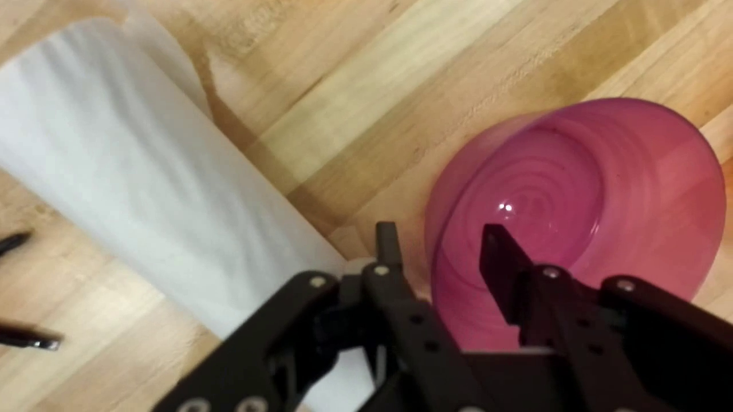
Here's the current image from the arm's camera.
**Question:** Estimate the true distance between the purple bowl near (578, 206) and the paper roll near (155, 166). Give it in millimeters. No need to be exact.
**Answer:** Looks like 180 mm.

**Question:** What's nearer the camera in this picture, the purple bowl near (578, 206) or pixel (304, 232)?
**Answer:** Pixel (304, 232), by the look of it.

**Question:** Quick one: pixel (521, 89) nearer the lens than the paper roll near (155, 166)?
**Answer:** No

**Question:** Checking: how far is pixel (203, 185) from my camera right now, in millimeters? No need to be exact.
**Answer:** 126 mm.

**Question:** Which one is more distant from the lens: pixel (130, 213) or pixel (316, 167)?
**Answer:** Pixel (316, 167) is the more distant one.

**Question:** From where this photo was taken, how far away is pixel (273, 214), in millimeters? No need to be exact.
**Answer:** Its depth is about 140 mm.

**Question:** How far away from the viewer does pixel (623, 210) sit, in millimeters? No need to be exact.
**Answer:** About 191 mm from the camera.

